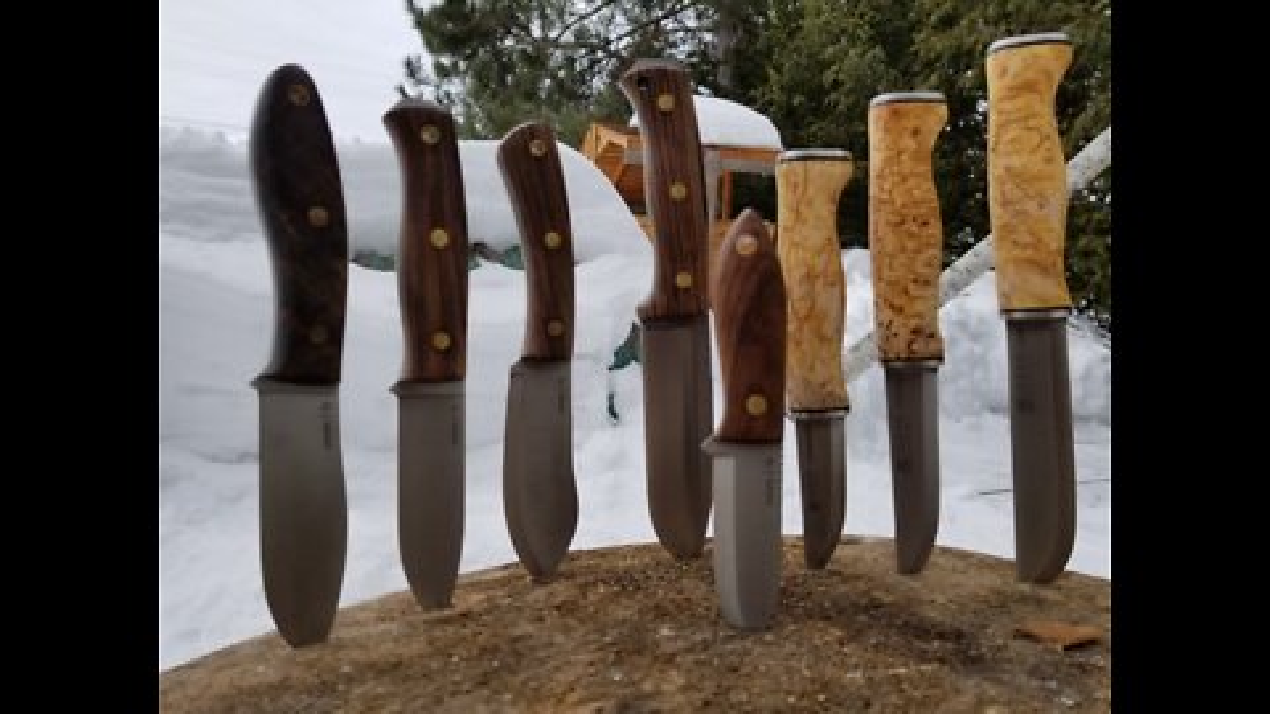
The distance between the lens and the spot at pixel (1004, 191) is 0.59 m.
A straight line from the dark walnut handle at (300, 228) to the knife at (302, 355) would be 0.05 m long.
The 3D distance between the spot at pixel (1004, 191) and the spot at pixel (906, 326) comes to 0.07 m.
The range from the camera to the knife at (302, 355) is 0.51 m.
